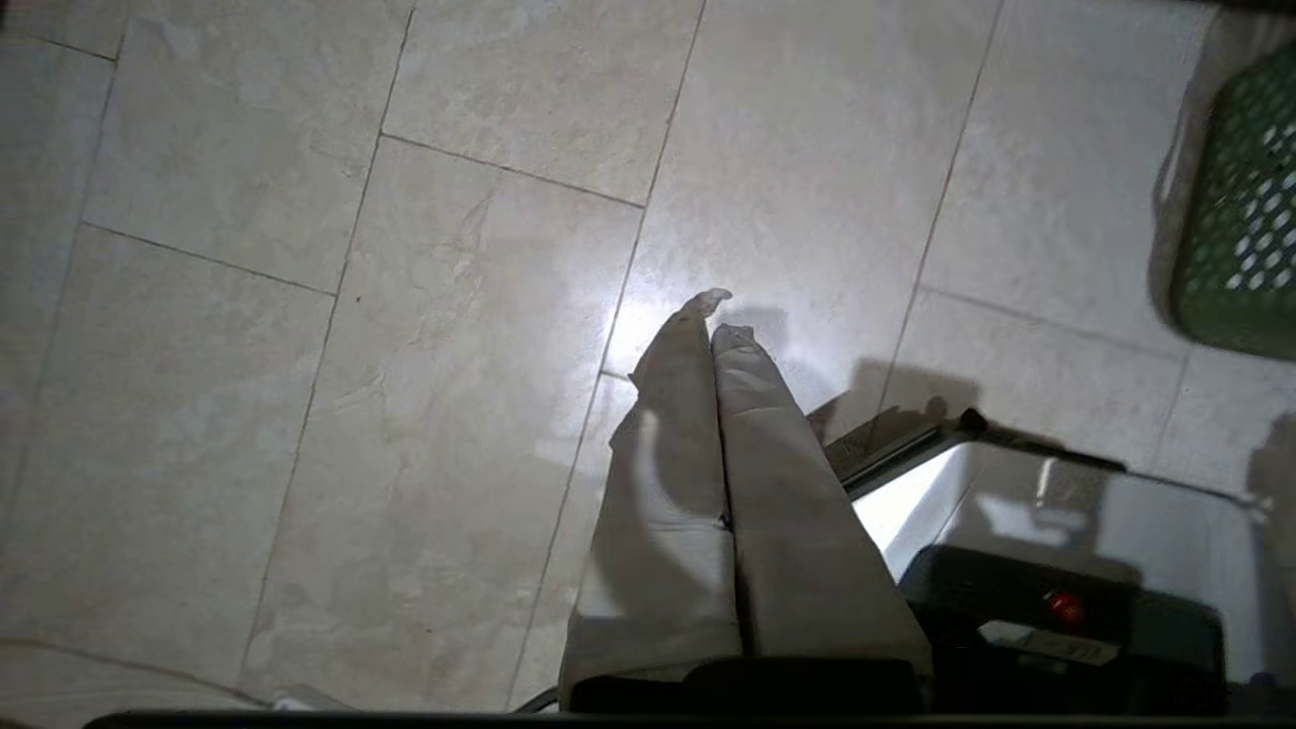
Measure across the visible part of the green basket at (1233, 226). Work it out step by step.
Actual size ≈ 31.2 cm
Opposite edges: (1233, 78), (1233, 349)
Apparent size = 349 - 78 = 271 px
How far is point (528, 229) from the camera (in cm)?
81.6
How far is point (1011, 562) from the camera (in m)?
0.548
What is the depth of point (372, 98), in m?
0.818
